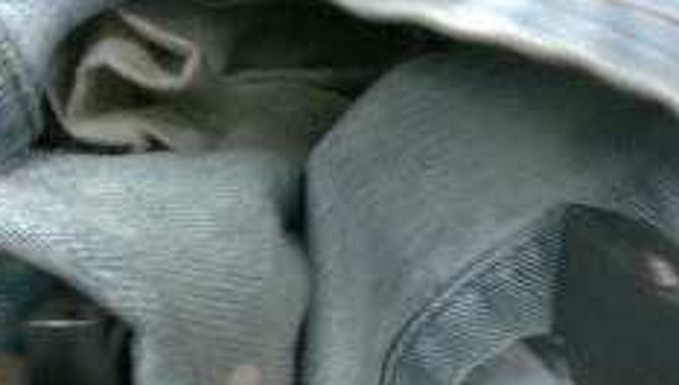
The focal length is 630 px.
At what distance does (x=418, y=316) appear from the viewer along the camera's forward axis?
0.279 feet

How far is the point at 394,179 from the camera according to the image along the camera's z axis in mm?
87

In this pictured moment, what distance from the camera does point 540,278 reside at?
0.295ft

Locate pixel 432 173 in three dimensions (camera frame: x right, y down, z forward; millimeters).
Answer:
(13, -3, 87)

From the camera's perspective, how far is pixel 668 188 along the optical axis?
0.303ft

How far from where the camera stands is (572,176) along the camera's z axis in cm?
9.1

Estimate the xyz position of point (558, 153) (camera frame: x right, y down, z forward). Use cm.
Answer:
(3.1, -0.6, 9.0)

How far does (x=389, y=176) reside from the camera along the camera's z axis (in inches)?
3.43

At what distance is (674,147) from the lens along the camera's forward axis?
0.091 meters

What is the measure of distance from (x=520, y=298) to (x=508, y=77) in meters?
0.031

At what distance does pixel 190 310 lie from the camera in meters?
0.074

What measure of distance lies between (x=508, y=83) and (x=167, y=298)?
55mm

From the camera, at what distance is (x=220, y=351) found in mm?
75

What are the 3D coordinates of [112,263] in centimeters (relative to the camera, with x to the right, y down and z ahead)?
(-2.6, 0.8, 7.2)

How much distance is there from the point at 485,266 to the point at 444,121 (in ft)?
0.068
